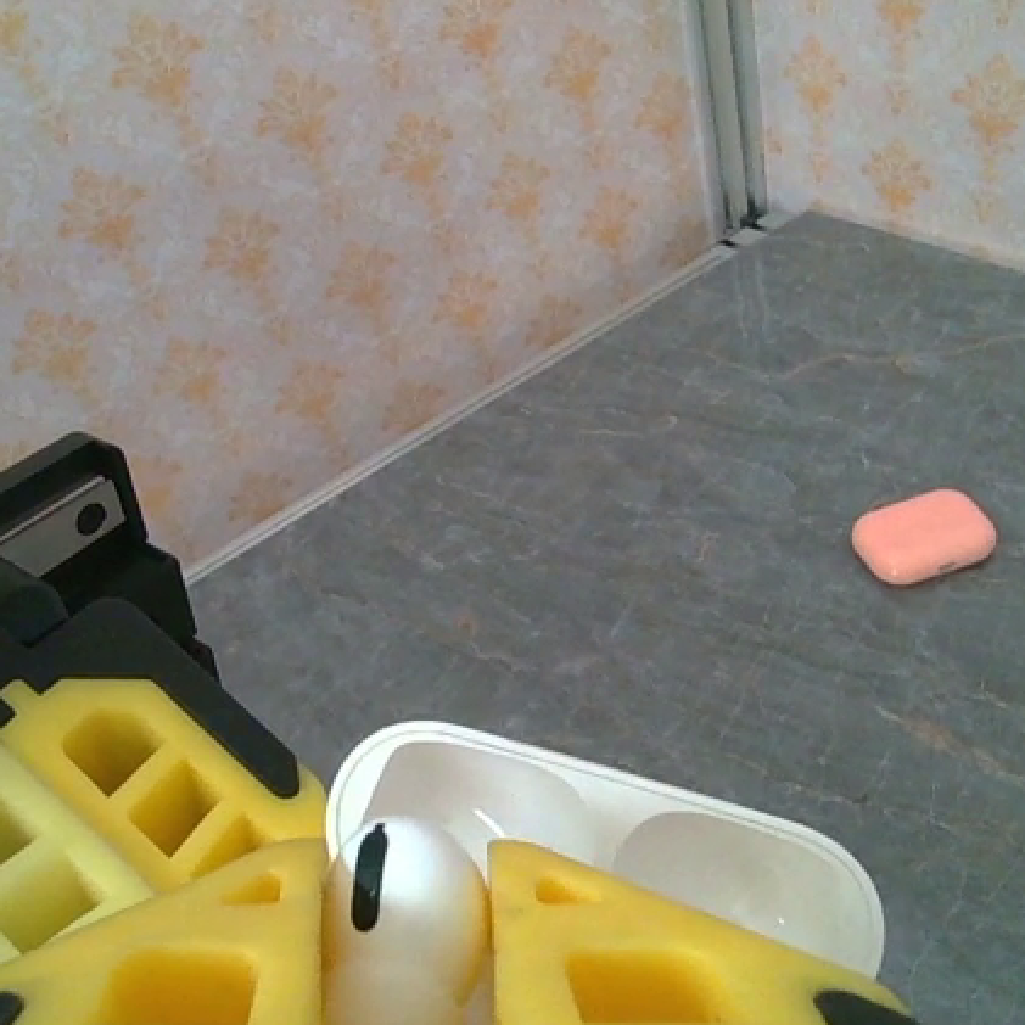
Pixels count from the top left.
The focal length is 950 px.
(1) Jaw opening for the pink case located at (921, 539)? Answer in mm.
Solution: About 42 mm.
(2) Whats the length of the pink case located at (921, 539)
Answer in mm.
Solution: Around 60 mm, longest side.
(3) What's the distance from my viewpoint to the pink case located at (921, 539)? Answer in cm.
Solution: 45.9 cm, roughly.
